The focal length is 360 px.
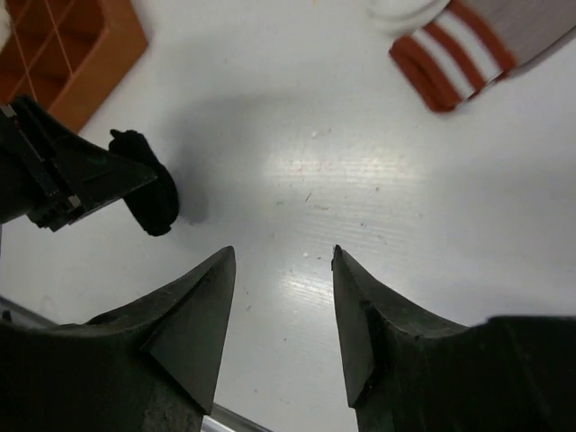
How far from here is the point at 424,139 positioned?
0.849 ft

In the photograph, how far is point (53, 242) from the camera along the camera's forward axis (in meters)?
0.53

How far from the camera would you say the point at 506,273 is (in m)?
0.23

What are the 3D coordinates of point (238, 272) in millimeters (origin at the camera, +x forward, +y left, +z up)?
(348, 56, -57)

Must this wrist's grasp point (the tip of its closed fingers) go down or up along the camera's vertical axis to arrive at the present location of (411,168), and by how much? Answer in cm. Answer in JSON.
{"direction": "up", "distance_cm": 5.2}

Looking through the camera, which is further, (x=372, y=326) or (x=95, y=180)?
(x=95, y=180)

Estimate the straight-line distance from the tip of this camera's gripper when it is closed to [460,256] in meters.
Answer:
0.16

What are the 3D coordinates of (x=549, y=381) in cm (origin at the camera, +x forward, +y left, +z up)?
(3.0, -2.2, -1.4)

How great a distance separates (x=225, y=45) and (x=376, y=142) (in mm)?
193

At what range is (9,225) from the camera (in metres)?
0.61

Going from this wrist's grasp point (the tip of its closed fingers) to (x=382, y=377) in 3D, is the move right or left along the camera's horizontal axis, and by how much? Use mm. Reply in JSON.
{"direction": "right", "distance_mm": 21}

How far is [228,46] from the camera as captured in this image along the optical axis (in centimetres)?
35.4

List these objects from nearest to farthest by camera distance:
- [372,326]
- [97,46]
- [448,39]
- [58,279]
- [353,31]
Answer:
[372,326], [448,39], [353,31], [97,46], [58,279]

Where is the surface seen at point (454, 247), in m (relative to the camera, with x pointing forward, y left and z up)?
(0.249, -0.112, -0.023)

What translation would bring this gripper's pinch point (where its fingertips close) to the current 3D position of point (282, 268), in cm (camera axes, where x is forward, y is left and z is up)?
(17.3, 0.7, -3.1)

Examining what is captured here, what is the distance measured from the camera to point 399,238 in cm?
26.8

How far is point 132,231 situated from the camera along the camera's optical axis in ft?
1.42

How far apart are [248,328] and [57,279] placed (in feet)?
1.20

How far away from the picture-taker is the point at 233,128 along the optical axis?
351 millimetres

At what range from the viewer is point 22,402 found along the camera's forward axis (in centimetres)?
4.0

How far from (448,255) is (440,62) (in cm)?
13.3

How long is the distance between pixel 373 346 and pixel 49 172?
28.8 centimetres

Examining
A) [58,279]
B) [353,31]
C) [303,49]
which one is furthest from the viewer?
[58,279]

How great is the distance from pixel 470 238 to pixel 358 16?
195 mm

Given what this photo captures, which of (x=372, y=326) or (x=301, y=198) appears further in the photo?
(x=301, y=198)
